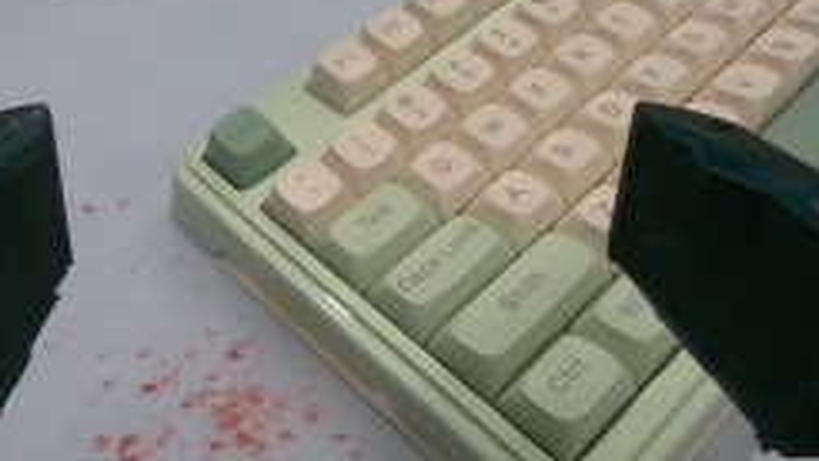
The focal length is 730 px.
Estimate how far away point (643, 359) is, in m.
0.14
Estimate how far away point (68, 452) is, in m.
0.18
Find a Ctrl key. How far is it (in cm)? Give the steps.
Pixel: (569, 392)
Edges: (532, 435), (609, 352)
Size in the image = √((609 − 532)² + (435 − 352)²) = 113 px
True size ≈ 2.3 cm
Depth = focal length × true size / size in the image = 730 × 2.3 / 113 = 14.9 cm
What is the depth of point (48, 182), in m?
0.10
